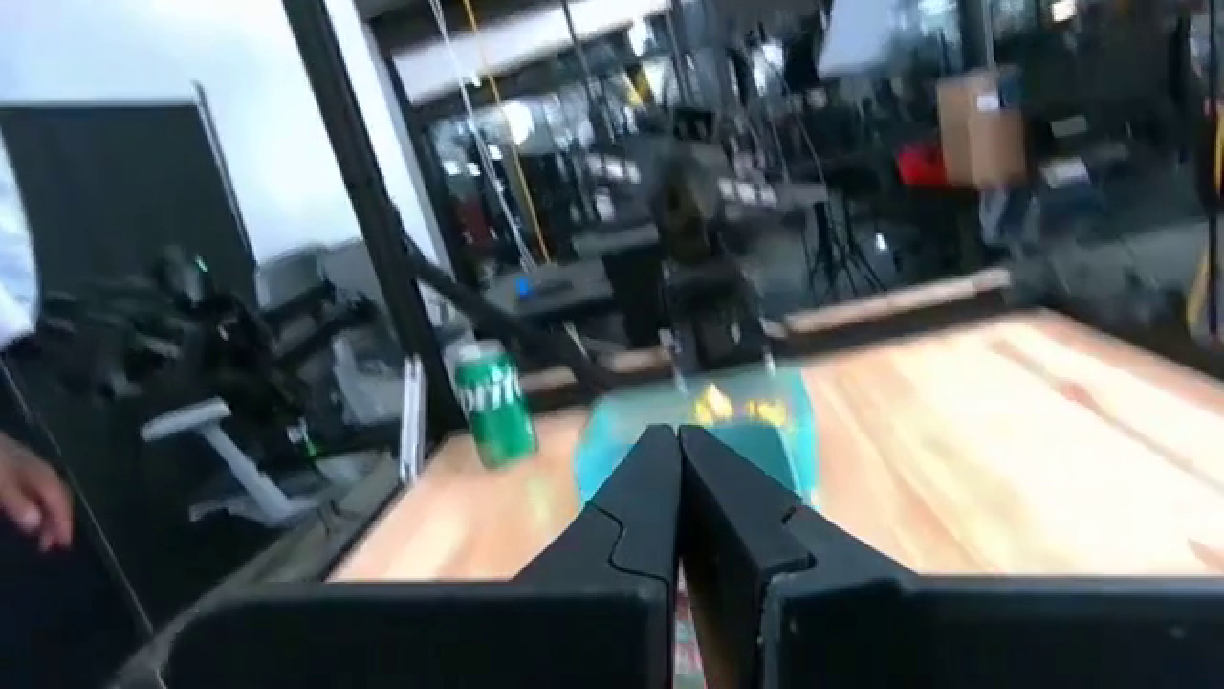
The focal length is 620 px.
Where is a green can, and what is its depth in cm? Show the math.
Location: (486, 374)
Edges: (474, 343), (514, 463)
Size in pixels = √((514 − 474)² + (463 − 343)²) = 126 px
True size ≈ 13.2 cm
Depth = focal length × true size ÷ size in pixels = 620 × 13.2 ÷ 126 = 65.0 cm
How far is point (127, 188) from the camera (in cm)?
197.7
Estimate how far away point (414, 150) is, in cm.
366.8
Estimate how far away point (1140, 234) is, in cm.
312.5
